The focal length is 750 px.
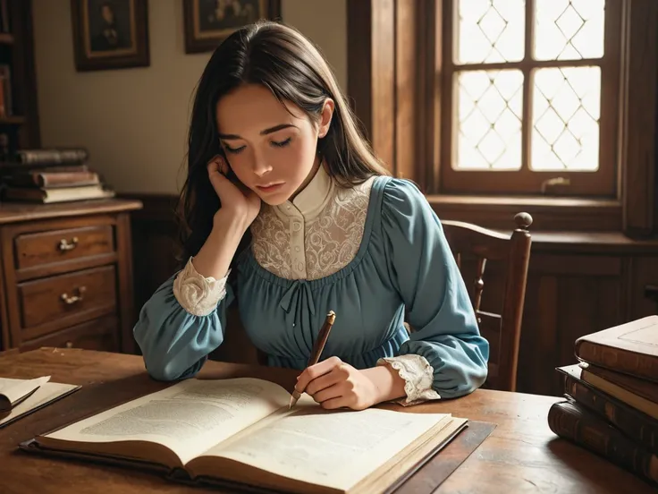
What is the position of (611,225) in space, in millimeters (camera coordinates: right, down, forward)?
(882, -69, 2361)

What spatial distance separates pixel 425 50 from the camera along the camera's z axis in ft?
8.75

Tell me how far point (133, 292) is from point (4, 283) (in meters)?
0.63

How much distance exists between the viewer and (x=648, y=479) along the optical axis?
0.87 meters

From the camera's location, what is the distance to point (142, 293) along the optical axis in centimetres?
314

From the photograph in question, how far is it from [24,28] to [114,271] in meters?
1.17

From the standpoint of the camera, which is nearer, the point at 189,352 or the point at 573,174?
the point at 189,352

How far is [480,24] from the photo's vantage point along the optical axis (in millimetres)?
2635

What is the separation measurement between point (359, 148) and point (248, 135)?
1.05 feet

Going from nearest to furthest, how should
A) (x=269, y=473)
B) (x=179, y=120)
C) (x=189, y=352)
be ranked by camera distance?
(x=269, y=473) < (x=189, y=352) < (x=179, y=120)

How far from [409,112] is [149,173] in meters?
1.08

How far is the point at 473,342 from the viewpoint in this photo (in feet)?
4.42

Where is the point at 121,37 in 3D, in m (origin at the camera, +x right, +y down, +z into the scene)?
(-0.81, -0.82, 2.95)

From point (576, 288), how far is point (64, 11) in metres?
2.29

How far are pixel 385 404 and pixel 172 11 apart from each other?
2.12 meters

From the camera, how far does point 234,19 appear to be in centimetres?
269

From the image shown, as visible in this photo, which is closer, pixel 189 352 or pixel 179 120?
pixel 189 352

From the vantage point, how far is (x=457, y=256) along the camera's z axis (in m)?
1.79

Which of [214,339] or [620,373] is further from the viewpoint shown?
[214,339]

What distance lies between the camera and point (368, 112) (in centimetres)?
243

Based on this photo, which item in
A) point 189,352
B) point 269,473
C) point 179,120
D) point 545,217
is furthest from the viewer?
point 179,120

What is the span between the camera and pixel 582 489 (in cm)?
86

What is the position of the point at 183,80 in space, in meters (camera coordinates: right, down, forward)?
(-0.55, -0.63, 2.86)
